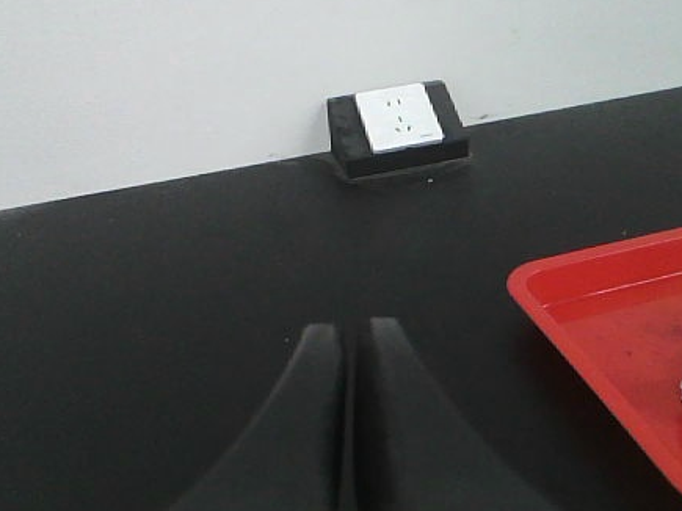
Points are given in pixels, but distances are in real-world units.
**Question:** So how far is the point at (311, 61) from the point at (511, 235)?
**Answer:** 327 mm

**Question:** Tell me which of the point at (192, 243) and the point at (270, 174) is more distant from the lens.
**Answer:** the point at (270, 174)

**Question:** Give an estimate of the distance between the point at (240, 88) and the point at (224, 326).
**Answer:** 345 mm

**Question:** How far away from the viewer does the point at (224, 326) sit?
**Answer:** 651 mm

**Question:** So how far is the point at (192, 243) from the point at (557, 458)?
**Answer:** 425 mm

**Question:** Give me the range from the camera to the point at (557, 458).
**Answer:** 490 mm

**Question:** Need the camera-distance difference: the point at (311, 61) minus the point at (511, 235).
**Answer:** 157 mm

